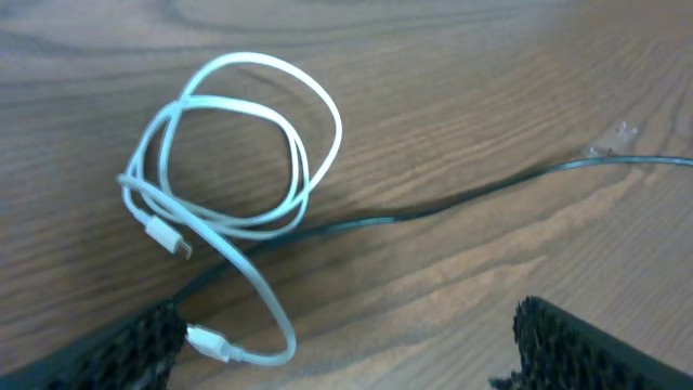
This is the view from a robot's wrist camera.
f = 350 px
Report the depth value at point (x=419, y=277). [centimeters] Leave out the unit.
19.4
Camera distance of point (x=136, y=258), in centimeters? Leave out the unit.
15.7
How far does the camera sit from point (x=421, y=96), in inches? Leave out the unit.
9.9
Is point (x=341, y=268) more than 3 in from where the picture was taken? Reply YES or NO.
YES
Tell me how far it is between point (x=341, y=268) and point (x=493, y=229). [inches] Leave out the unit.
4.1
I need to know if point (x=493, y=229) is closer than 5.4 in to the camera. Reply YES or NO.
NO
